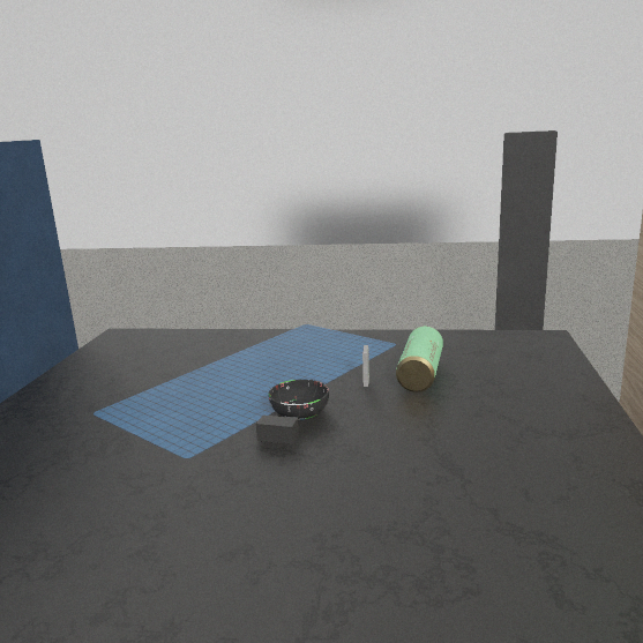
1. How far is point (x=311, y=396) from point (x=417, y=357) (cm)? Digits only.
15
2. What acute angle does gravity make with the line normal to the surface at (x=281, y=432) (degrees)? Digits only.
89
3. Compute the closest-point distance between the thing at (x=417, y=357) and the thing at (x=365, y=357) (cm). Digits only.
4
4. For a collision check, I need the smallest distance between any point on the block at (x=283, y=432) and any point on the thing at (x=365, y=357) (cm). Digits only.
16
